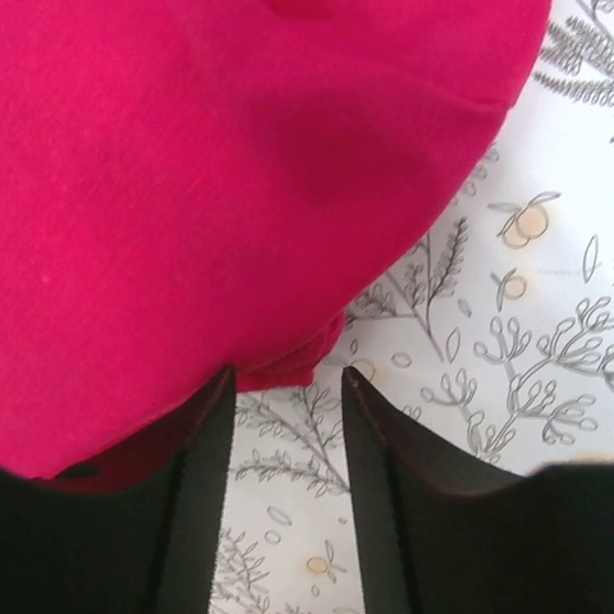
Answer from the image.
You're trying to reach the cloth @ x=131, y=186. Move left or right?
Left.

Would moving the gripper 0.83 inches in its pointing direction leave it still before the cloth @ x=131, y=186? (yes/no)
Yes.

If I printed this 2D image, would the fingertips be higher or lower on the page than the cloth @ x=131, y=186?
Lower.

